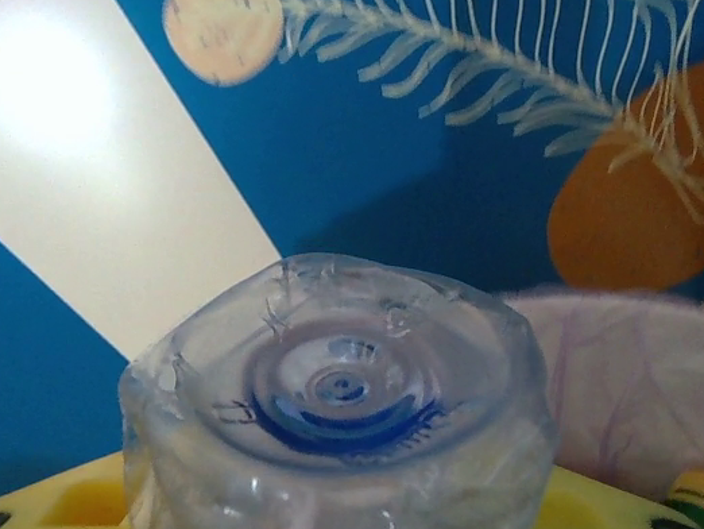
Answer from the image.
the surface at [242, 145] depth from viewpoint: 25.4 centimeters
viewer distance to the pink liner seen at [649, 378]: 22.7 centimeters
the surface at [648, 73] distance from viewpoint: 26.9 centimeters
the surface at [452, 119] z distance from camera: 26.5 centimeters
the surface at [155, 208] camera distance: 26.6 centimeters
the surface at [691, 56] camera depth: 26.7 centimeters
